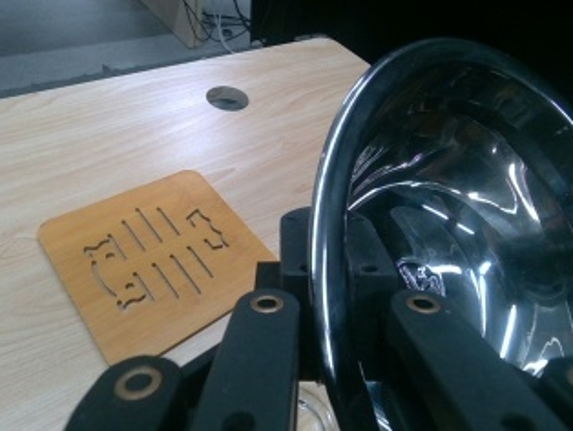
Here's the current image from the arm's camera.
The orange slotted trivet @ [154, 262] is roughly 138mm across.
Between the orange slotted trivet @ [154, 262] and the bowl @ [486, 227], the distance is 225mm.
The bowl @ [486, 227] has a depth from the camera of 176mm.
